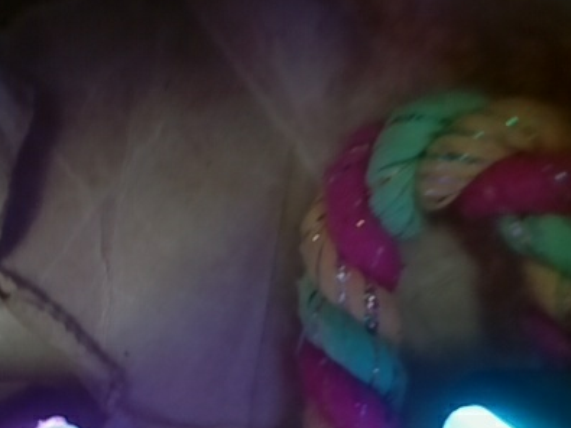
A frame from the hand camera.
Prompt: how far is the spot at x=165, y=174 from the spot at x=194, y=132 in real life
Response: 0.009m

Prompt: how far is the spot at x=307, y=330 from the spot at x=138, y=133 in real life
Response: 0.044m

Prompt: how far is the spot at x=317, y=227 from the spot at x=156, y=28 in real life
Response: 0.044m

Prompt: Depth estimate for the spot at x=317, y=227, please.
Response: 0.082m

